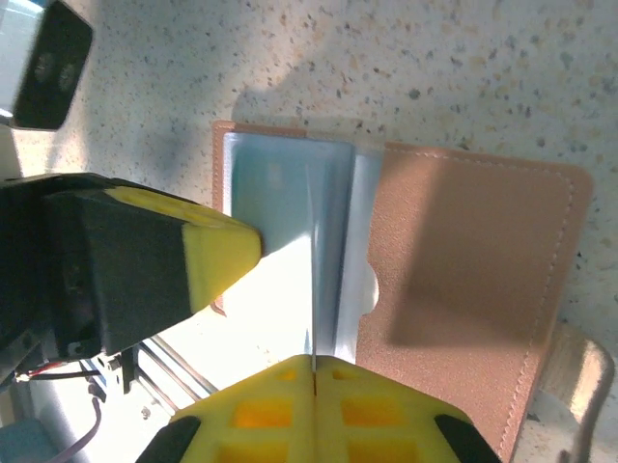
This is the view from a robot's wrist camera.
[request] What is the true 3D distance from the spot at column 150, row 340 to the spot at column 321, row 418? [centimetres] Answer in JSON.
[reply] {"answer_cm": 27.2}
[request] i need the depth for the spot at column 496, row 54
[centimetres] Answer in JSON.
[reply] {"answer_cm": 10.7}
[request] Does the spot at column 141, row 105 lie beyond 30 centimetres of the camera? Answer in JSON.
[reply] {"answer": false}
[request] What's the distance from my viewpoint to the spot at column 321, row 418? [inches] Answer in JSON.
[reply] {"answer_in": 2.4}
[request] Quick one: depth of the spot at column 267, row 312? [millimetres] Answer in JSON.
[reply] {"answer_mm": 174}
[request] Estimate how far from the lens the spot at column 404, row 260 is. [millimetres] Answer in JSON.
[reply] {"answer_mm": 120}
